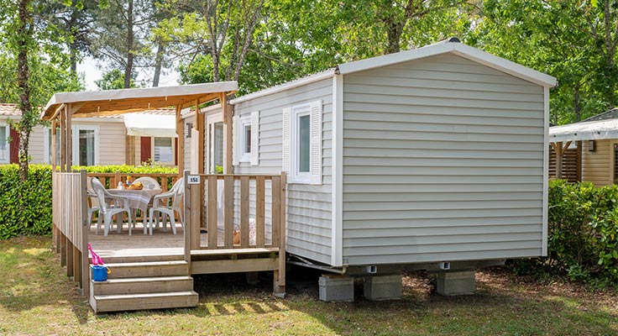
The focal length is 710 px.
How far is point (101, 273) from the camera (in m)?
7.45
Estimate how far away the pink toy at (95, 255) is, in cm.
769.3
